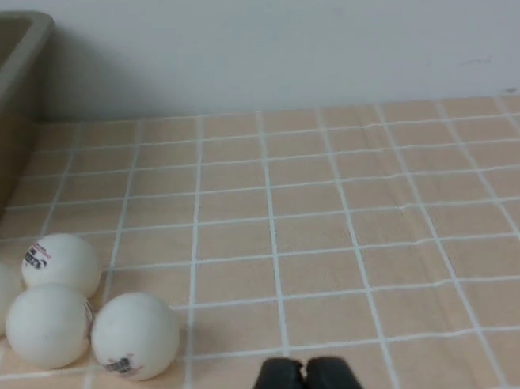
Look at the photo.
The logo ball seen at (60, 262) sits 36.7 cm from the camera.
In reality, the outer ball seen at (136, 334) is 4.1 cm wide.
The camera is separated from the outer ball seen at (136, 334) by 31.9 cm.
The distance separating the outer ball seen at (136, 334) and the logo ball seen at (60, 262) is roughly 7.4 cm.
